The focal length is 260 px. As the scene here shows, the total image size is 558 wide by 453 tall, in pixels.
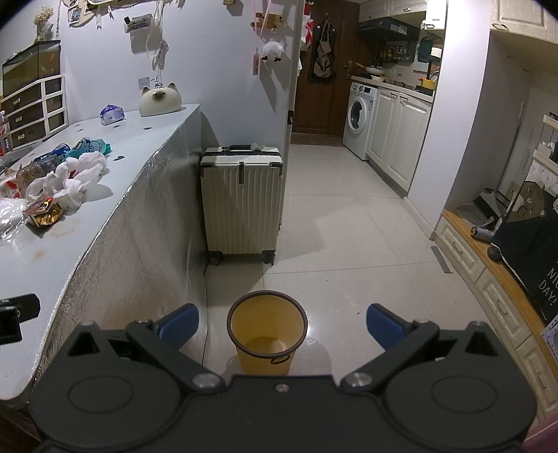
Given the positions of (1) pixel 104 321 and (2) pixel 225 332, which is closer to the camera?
(1) pixel 104 321

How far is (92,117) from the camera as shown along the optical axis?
0.906 metres

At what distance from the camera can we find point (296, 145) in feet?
9.496

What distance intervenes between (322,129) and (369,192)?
4.982 ft

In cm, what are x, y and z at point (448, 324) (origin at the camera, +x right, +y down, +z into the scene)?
(82.4, 41.2, 107.2)

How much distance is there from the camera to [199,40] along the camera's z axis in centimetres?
81.3

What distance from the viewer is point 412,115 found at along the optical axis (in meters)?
1.690

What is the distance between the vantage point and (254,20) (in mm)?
779

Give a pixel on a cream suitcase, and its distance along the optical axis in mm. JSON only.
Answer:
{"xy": [242, 202], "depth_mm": 1100}

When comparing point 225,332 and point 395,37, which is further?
point 395,37

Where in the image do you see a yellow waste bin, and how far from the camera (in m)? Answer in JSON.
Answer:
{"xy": [267, 331], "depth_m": 0.981}

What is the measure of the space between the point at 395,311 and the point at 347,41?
3.087 meters

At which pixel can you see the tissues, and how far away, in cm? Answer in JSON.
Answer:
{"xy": [77, 178], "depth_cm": 33.5}

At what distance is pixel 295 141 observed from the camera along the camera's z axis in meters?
2.972

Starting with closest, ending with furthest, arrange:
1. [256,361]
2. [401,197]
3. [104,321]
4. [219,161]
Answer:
1. [104,321]
2. [256,361]
3. [219,161]
4. [401,197]

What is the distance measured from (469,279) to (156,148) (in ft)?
5.378

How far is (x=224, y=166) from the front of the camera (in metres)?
0.980

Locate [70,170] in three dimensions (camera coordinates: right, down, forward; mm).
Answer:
(-391, -131, 340)

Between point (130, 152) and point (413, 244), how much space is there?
1628 mm

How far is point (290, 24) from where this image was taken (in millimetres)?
820
